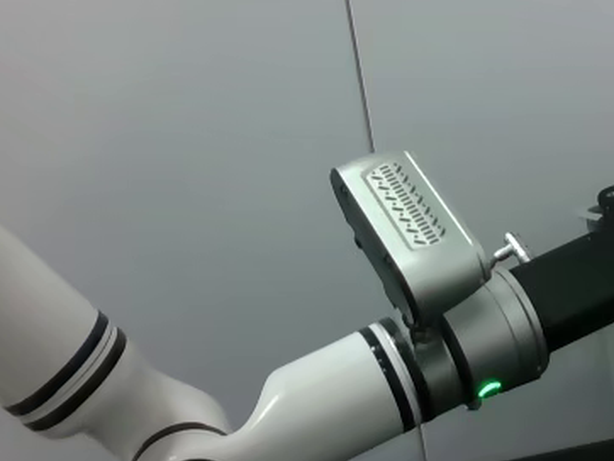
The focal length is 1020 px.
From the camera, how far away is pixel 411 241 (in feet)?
1.493

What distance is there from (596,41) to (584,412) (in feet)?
0.919

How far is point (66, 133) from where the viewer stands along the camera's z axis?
704 millimetres

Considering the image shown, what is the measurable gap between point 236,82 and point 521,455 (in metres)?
0.351

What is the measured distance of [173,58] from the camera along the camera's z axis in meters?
0.702

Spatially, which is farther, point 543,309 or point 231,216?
point 231,216

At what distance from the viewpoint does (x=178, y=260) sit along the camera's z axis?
2.375ft

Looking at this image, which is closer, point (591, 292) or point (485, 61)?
point (591, 292)

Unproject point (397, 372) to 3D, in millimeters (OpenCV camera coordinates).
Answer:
(42, 66, 473)

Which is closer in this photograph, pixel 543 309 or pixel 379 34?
pixel 543 309

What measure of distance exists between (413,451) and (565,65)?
1.004 ft

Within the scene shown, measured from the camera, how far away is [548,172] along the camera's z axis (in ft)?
2.412

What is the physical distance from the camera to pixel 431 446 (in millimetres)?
763

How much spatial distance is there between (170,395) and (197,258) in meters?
0.244

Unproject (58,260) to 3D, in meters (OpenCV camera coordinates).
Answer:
(-0.166, 0.020, 0.717)

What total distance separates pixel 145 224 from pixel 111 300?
58mm

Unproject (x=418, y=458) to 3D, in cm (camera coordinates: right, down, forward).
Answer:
(8.3, 17.1, 76.4)

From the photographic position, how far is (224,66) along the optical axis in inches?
27.77

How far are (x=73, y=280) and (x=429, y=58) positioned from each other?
0.946 feet

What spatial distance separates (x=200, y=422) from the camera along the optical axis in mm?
486

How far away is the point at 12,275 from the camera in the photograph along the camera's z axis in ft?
1.477
